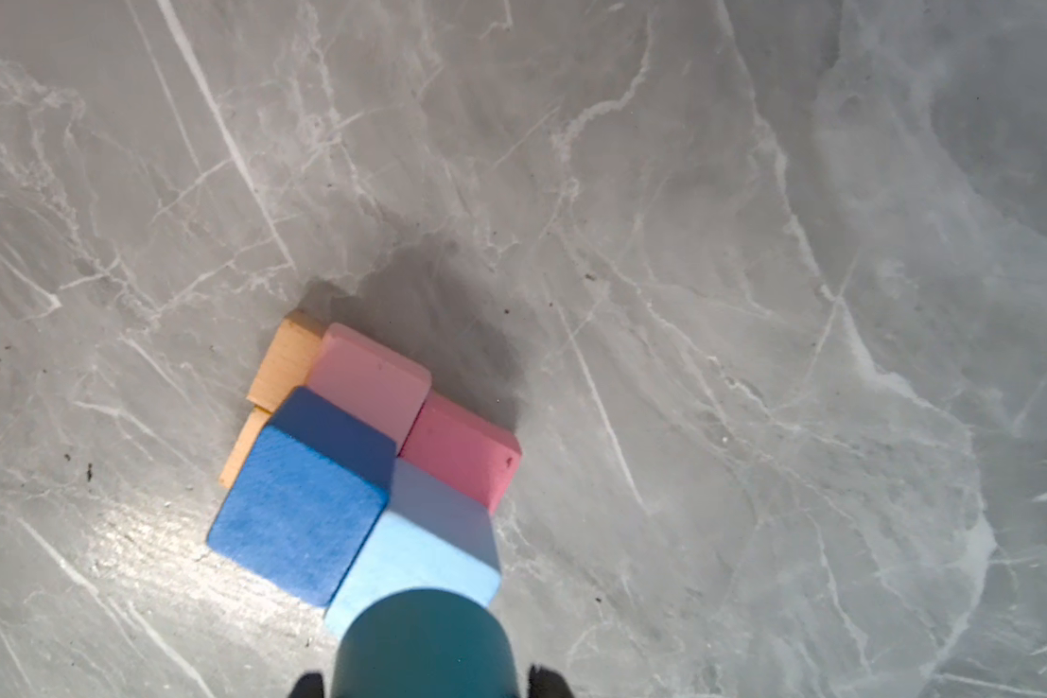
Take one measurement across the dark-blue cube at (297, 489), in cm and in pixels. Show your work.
Actual size ~ 2.9 cm
Opposite edges: (245, 460), (369, 530)
Apparent size = sqrt((369 - 245)**2 + (530 - 460)**2) = 142 px
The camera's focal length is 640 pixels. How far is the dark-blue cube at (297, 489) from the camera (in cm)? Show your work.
Distance from the camera = focal length * actual size / apparent size = 640 * 2.9 / 142 = 13.1 cm
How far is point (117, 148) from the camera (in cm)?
17.9
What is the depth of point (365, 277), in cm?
18.5
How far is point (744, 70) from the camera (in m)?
0.175
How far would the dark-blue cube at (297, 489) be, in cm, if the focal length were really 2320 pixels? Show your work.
Distance from the camera = focal length * actual size / apparent size = 2320 * 2.9 / 142 = 47.4 cm
